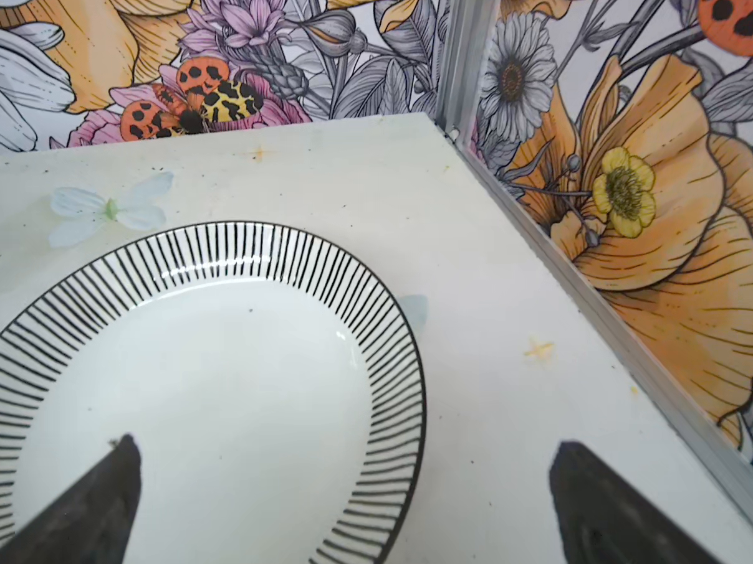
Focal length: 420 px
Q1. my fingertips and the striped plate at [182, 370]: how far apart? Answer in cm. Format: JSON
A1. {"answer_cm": 15.8}

